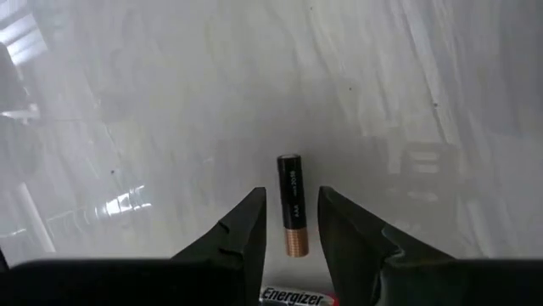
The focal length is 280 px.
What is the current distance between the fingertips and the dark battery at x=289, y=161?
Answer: 1.5 cm in a straight line.
